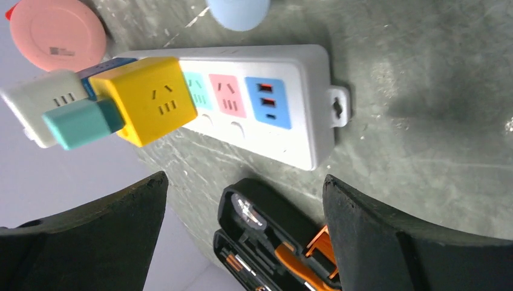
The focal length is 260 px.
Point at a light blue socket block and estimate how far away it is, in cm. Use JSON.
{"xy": [84, 120], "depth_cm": 19.1}
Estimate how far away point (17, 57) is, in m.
0.531
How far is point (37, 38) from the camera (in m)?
0.329
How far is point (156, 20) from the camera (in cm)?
26.9
